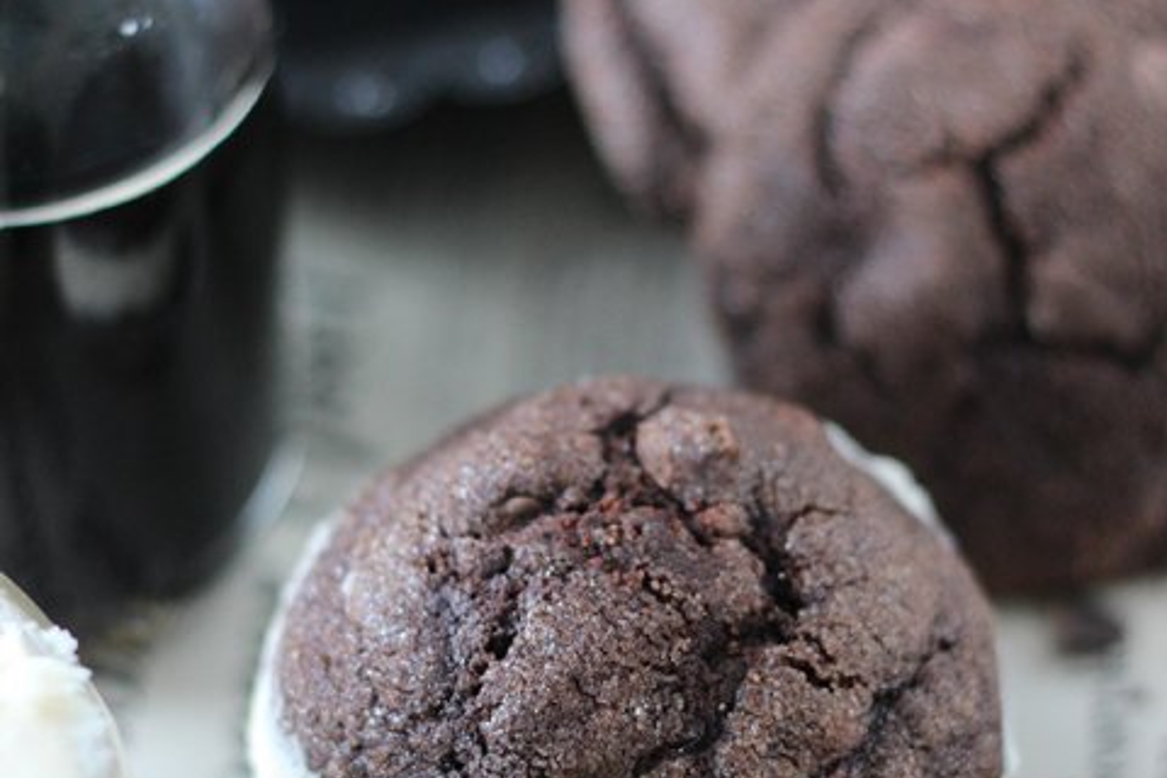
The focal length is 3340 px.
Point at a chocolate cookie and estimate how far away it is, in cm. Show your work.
Pixel: (630, 730)
Endpoints: (258, 759), (995, 701)
Size in pixels = √((995 - 258)² + (759 - 701)²) = 739 px
Actual size ≈ 6.5 cm
Depth = focal length · actual size / size in pixels = 3340 · 6.5 / 739 = 29.4 cm
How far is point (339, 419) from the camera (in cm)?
39.0
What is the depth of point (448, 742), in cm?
29.2
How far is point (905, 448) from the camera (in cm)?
35.5
